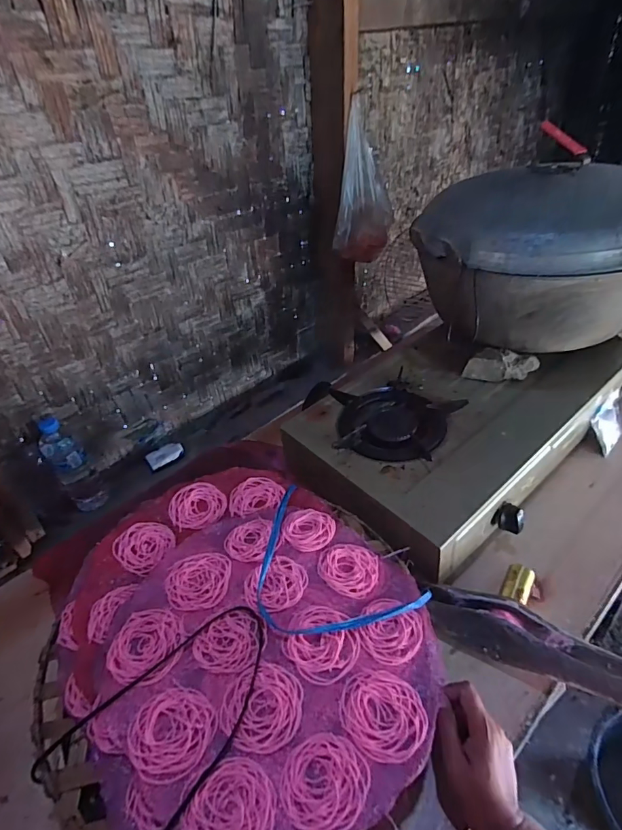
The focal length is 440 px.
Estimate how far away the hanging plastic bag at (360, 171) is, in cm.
95.2
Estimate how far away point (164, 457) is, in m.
0.989
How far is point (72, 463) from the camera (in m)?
0.841
